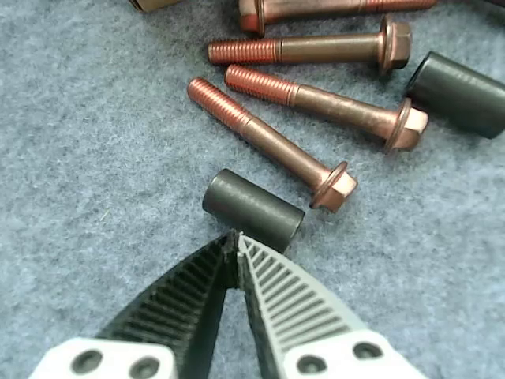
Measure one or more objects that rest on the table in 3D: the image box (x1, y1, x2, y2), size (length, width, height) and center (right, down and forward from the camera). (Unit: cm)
1. copper flange bolt: [225, 65, 428, 152], [7.3, 1.5, 1.6], [2.4, -3.2, 13.1] cm
2. copper flange bolt: [188, 77, 357, 212], [7.3, 1.7, 1.8], [0.5, -2.0, 13.2] cm
3. copper flange bolt: [208, 16, 412, 73], [7.2, 1.6, 1.5], [1.9, -5.2, 13.4] cm

